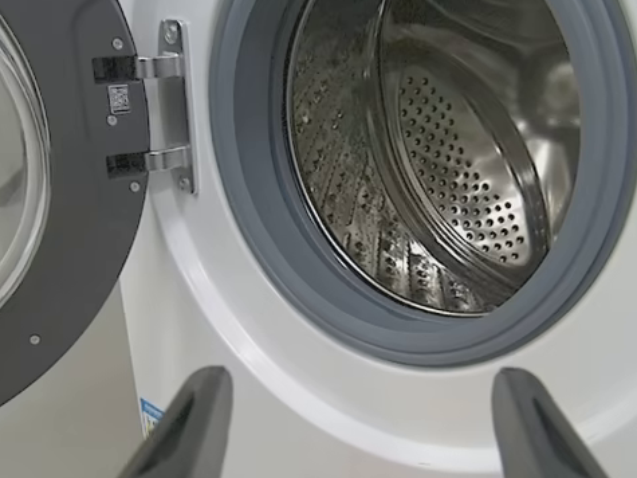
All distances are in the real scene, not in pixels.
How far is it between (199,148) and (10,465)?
560 mm

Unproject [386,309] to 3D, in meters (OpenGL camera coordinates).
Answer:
(0.058, -0.062, -0.576)

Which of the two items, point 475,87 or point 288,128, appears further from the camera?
point 475,87

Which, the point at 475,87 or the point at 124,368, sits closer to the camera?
the point at 475,87

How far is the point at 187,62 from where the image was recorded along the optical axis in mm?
582

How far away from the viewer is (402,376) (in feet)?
1.722

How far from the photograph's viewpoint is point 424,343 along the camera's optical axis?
49.9cm

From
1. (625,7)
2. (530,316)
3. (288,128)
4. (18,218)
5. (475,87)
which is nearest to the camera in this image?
(625,7)

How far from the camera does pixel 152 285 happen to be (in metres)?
0.677

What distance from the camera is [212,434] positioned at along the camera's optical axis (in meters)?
0.092

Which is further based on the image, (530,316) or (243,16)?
(243,16)

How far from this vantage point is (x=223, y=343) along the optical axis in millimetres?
628

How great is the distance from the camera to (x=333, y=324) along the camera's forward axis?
0.558 meters

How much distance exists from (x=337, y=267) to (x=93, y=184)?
0.741 ft

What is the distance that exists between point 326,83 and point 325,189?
0.128 metres

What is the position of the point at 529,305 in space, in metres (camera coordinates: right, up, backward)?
(0.139, -0.044, -0.433)

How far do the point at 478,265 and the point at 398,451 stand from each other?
15.71 inches

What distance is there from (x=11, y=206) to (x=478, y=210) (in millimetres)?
559

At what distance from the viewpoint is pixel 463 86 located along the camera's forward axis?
840 millimetres

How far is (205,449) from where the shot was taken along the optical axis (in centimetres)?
8.9

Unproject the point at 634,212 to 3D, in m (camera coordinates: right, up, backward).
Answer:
(0.184, 0.015, -0.384)

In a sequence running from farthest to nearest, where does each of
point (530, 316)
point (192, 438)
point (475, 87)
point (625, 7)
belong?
1. point (475, 87)
2. point (530, 316)
3. point (625, 7)
4. point (192, 438)

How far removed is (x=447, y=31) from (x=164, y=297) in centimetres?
47.0
